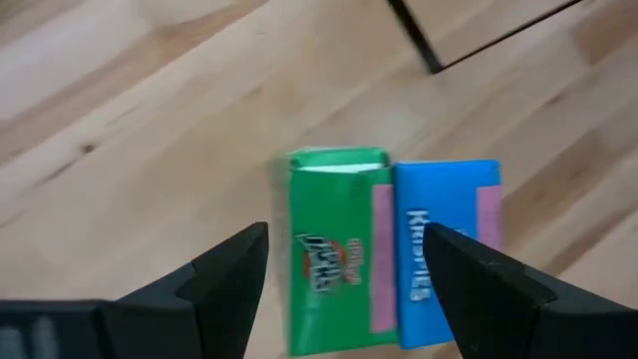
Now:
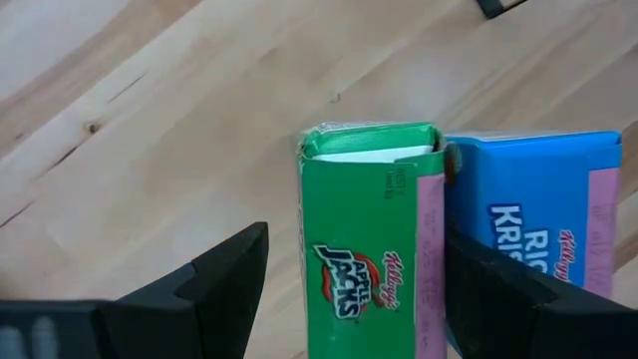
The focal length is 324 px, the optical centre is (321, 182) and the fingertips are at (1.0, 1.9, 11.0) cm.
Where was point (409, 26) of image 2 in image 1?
[369, 77]
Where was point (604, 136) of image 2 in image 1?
[486, 163]
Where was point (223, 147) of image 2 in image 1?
[208, 168]
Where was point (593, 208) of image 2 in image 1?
[482, 215]
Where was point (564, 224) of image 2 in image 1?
[462, 225]
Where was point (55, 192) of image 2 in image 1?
[46, 203]
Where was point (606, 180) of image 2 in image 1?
[490, 195]
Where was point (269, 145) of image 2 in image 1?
[249, 167]
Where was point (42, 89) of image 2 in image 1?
[45, 111]
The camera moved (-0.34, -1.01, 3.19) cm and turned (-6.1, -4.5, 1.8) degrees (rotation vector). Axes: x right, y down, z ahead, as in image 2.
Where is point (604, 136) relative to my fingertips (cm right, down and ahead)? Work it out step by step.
In image 1: (486, 163)
Lens distortion: small
Without the rotation = (486, 163) rotated by (6.1, 4.5, -1.8) degrees = (521, 120)
Parallax in x = 521 − 604 = -83 px
Pixels from centre = 521 − 321 = 200 px
Depth = (focal length × move right − pixels from centre × move ahead) / parallax = (324 × (-0.34) − 200 × 3.19) / (-83) = (-110.16 − 638) / (-83) = -748.16 / (-83) = 9.0 cm
Right of the camera = (x − centre x) × depth / focal length = (604 − 321) × 9.0 / 324 = 7.9 cm
Down from the camera = (y − centre y) × depth / focal length = (136 − 182) × 9.0 / 324 = -1.3 cm
From the fingertips = (right, down, depth) − fingertips = (7.9, -1.3, 9.0) − (1.0, 1.9, 11.0) = (6.9, -3.2, -2.0) cm
If I closed now, would that point be between the fingertips? no
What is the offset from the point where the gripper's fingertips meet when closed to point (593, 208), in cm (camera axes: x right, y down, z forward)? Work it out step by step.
In image 1: (482, 215)
Lens distortion: small
Without the rotation = (482, 215) rotated by (6.1, 4.5, -1.8) degrees = (515, 175)
Parallax in x = 515 − 593 = -78 px
Pixels from centre = 515 − 321 = 194 px
Depth = (focal length × move right − pixels from centre × move ahead) / parallax = (324 × (-0.34) − 194 × 3.19) / (-78) = (-110.16 − 618.86) / (-78) = -729.02 / (-78) = 9.3 cm
Right of the camera ≈ 8.0 cm
Down from the camera ≈ 0.8 cm
From the fingertips = (right, down, depth) − fingertips = (8.0, 0.8, 9.3) − (1.0, 1.9, 11.0) = (7.0, -1.1, -1.7) cm
If I closed now, would that point be between the fingertips? no
